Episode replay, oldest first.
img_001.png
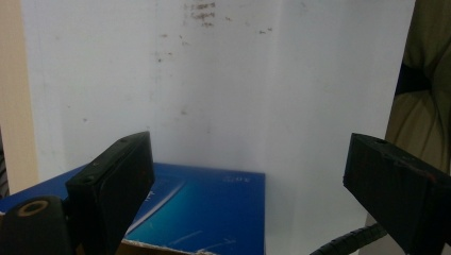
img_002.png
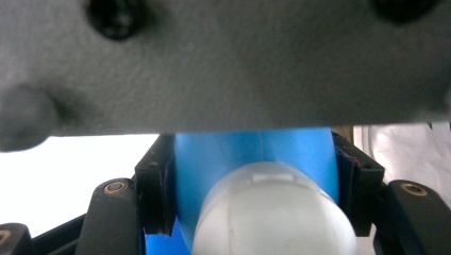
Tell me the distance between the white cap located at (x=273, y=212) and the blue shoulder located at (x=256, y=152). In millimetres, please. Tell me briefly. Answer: Somewhere around 18 mm.
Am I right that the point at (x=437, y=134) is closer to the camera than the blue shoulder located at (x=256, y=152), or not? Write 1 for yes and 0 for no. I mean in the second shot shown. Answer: 0
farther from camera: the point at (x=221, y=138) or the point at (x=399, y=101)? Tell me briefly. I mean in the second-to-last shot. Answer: Farther: the point at (x=399, y=101)
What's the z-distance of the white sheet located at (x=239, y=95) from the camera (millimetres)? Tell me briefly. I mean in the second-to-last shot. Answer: Roughly 298 mm from the viewpoint.
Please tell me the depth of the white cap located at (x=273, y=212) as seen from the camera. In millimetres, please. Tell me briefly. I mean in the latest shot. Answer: It's about 55 mm away.
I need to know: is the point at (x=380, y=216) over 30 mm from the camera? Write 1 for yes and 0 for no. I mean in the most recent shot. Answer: 1
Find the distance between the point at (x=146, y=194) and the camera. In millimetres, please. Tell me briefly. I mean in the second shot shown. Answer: Close to 71 mm.
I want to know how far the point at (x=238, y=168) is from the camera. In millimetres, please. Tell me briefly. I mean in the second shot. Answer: I'd say 68 mm.
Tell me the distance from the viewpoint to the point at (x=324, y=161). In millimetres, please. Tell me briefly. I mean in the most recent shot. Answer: It's about 74 mm away.
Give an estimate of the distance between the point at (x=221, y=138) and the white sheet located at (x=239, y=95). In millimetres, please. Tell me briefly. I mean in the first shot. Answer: approx 63 mm
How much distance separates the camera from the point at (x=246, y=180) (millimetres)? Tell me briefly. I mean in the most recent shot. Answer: Somewhere near 63 mm.
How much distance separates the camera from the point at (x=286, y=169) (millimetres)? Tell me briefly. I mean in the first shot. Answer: Close to 307 mm.
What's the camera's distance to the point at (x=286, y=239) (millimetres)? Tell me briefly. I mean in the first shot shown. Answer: 328 mm.
